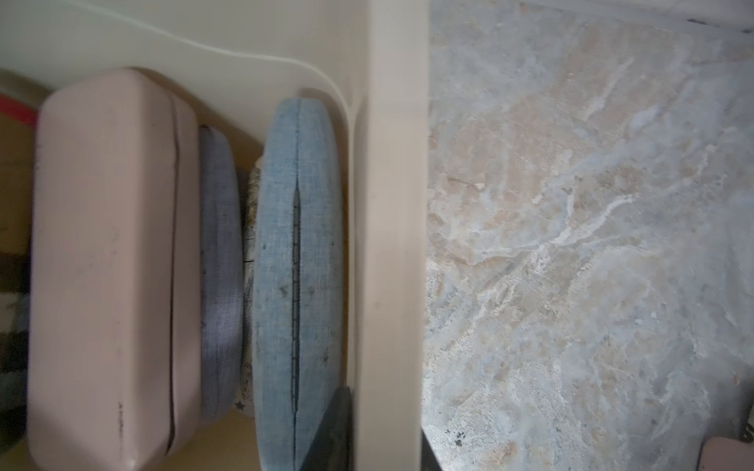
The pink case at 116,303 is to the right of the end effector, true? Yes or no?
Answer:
no
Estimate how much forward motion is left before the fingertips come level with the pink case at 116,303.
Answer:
~0.7 inches
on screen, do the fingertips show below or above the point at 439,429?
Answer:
above
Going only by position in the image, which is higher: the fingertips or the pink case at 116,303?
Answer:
the pink case at 116,303
